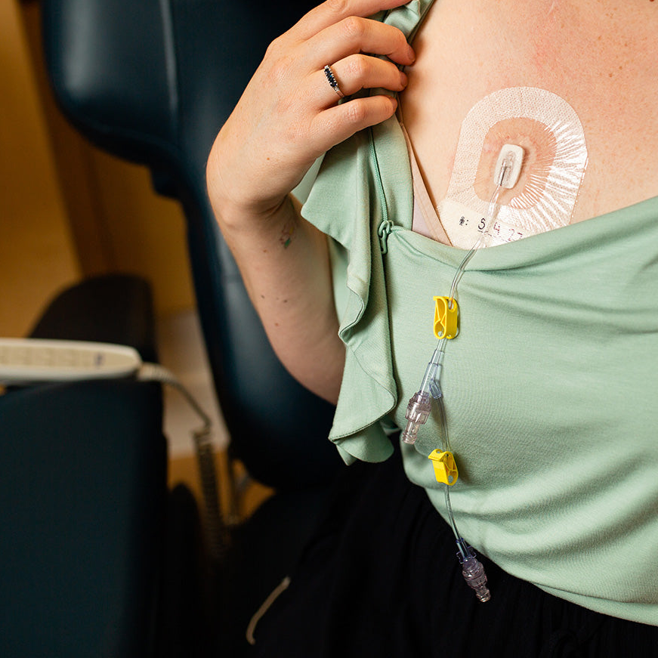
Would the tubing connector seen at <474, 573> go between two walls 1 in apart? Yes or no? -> yes
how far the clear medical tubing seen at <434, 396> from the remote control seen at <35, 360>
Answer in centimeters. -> approx. 30.6 cm
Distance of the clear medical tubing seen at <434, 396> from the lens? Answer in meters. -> approx. 0.593 m
